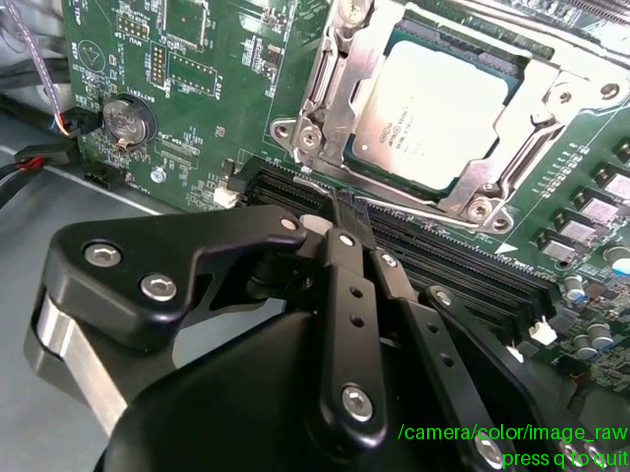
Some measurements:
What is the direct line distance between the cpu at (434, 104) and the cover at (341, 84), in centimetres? 3.2
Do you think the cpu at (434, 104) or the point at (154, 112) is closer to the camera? cpu at (434, 104)
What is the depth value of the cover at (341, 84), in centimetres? 13.1
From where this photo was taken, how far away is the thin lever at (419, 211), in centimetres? 15.7
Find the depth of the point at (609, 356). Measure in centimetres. 18.0
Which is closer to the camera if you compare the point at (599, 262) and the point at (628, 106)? point at (628, 106)
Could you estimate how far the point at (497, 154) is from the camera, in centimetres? 13.3
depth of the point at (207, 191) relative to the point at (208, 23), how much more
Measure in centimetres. 4.7
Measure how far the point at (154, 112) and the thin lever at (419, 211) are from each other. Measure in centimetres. 12.0
